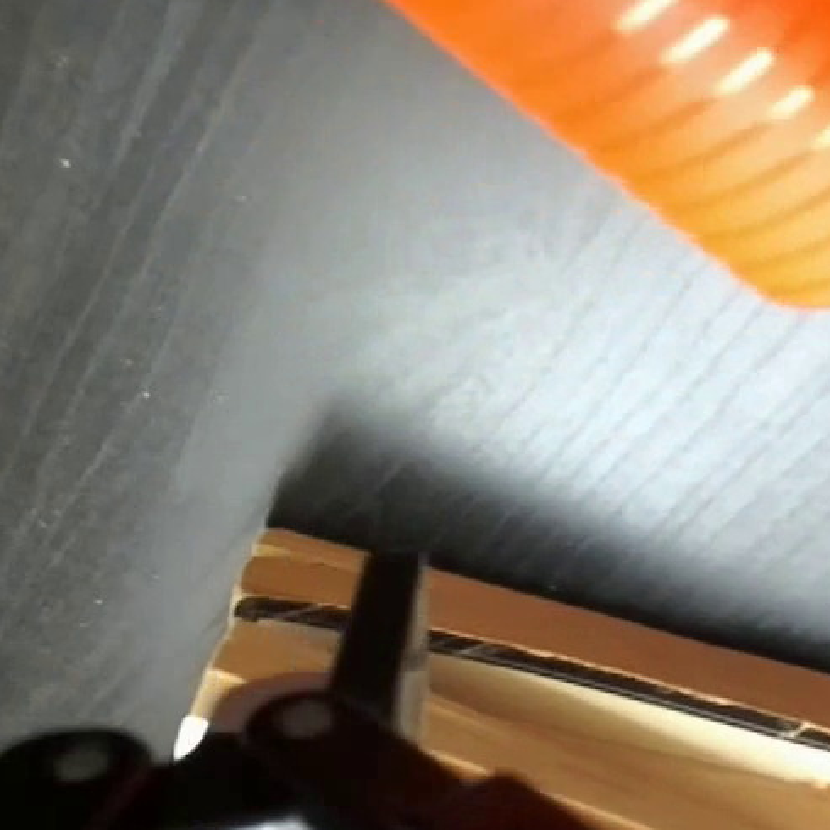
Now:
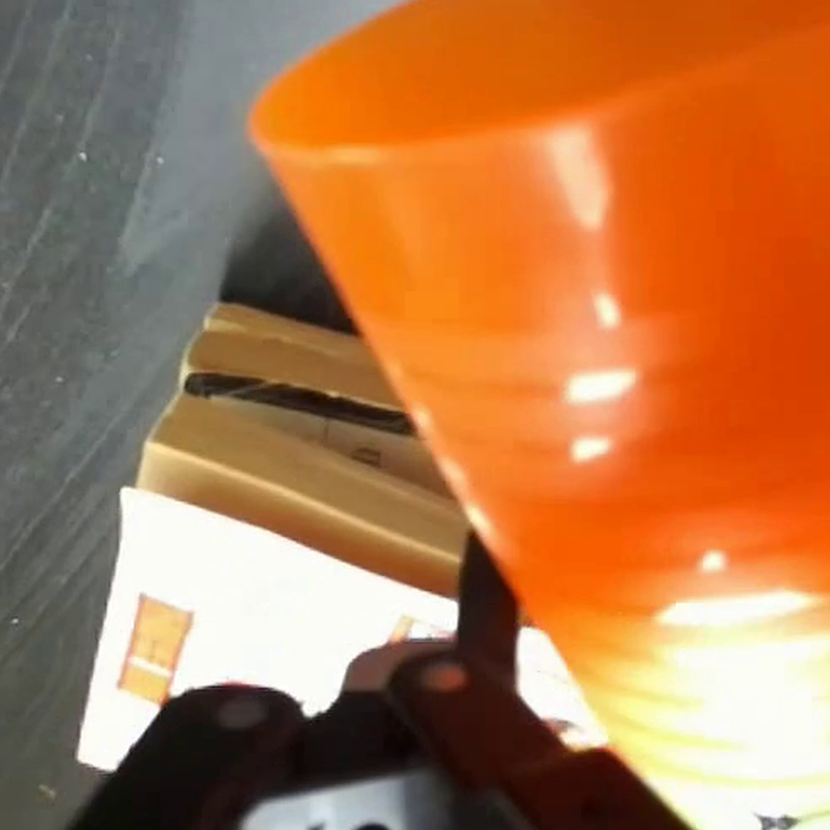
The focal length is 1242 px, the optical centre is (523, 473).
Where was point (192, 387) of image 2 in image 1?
[241, 611]
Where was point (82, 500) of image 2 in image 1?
[109, 718]
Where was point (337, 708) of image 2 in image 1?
on the gripper
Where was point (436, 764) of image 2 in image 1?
on the gripper
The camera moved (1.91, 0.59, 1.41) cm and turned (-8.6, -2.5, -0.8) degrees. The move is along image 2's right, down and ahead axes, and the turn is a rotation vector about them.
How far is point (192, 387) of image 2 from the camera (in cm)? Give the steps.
Match in image 1: (241, 611)
Lens distortion: small
Corrected for the turn = (241, 611) rotated by (8.6, 2.5, 0.8) degrees = (298, 420)
Shift in x = 298 − 192 = 106 px
Pixels from centre = 298 − 523 = -225 px
Depth = (focal length × move right − pixels from centre × move ahead) / shift = (1242 × 1.91 − (-225) × 1.41) / 106 = (2372.22 − (-317.25)) / 106 = 2689.47 / 106 = 25.4 cm
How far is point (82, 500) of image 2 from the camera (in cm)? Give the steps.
Match in image 1: (109, 718)
Lens distortion: small
Corrected for the turn = (109, 718) rotated by (8.6, 2.5, 0.8) degrees = (173, 521)
Shift in x = 173 − 82 = 91 px
Pixels from centre = 173 − 523 = -350 px
Depth = (focal length × move right − pixels from centre × move ahead) / shift = (1242 × 1.91 − (-350) × 1.41) / 91 = (2372.22 − (-493.5)) / 91 = 2865.72 / 91 = 31.5 cm
